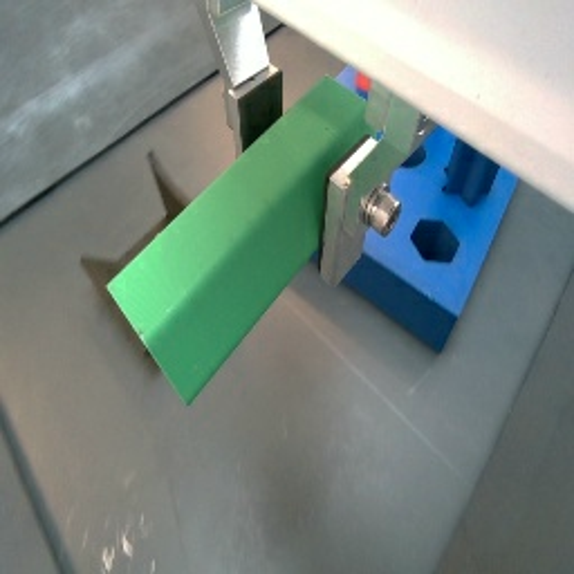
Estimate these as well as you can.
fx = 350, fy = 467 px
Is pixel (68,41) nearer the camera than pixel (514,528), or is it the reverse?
Pixel (514,528).
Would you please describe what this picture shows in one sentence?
A gripper with metal fingers is holding a long green block above a grey surface, beside a blue piece that has a hexagonal hole.
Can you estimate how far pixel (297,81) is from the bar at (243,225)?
0.491 metres.
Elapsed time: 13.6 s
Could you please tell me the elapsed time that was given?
13.6 s
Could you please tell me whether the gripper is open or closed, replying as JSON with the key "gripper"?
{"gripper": "closed"}
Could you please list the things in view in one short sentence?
A green block, a blue piece with shaped holes, metal gripper fingers and a grey surface are in view.
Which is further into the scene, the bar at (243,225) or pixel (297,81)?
Pixel (297,81).
